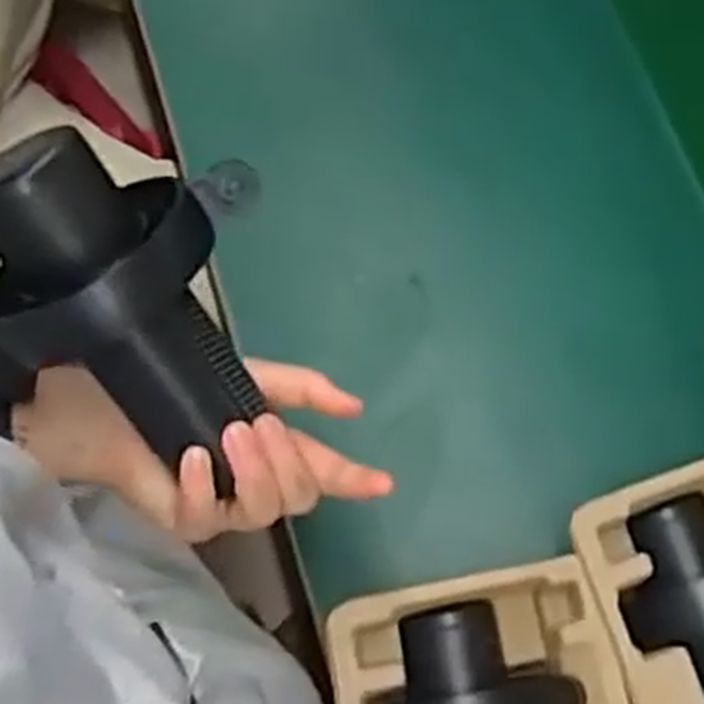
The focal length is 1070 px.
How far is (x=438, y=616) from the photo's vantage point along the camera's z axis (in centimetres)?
60.2

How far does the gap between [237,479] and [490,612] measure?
7.88 inches

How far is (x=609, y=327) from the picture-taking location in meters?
0.879

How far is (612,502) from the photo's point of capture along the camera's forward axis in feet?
1.910

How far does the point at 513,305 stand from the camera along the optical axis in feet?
2.954

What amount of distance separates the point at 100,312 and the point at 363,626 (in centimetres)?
24.3

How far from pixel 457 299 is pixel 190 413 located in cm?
47.1

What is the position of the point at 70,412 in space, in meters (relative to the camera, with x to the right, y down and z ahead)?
(-0.126, 0.026, 0.512)

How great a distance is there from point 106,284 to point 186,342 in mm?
48

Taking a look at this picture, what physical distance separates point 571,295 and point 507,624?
13.64 inches

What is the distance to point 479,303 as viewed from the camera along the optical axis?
907 millimetres

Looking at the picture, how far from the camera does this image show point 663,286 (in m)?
0.860

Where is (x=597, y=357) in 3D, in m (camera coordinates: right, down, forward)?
(0.208, 0.004, 0.884)

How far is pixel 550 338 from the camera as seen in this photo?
89.4cm

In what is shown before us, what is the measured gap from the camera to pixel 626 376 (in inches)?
34.54

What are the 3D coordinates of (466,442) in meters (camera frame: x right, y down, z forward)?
(0.100, 0.075, 0.913)

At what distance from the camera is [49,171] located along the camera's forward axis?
0.428 m
